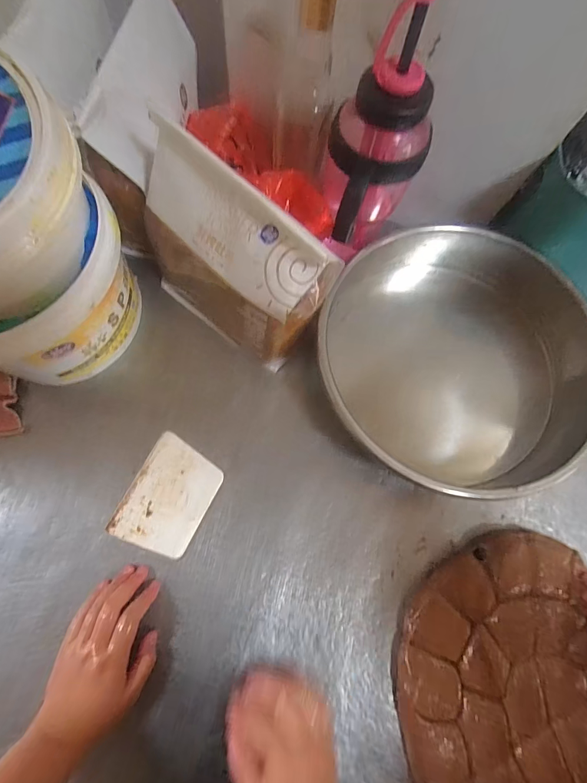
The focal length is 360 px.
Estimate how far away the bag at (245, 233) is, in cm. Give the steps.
Opposite edges: (151, 111), (341, 270)
Physical size ≈ 27.6 cm
Size in pixels = √((341 − 151)² + (270 − 111)²) = 248 px
Depth = focal length × physical size ÷ size in pixels = 360 × 27.6 ÷ 248 = 40.1 cm
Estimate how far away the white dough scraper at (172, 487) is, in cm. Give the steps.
Opposite edges: (195, 450), (139, 547)
Physical size ≈ 13.3 cm
Size in pixels = √((195 − 139)² + (547 − 450)²) = 112 px
Depth = focal length × physical size ÷ size in pixels = 360 × 13.3 ÷ 112 = 42.8 cm
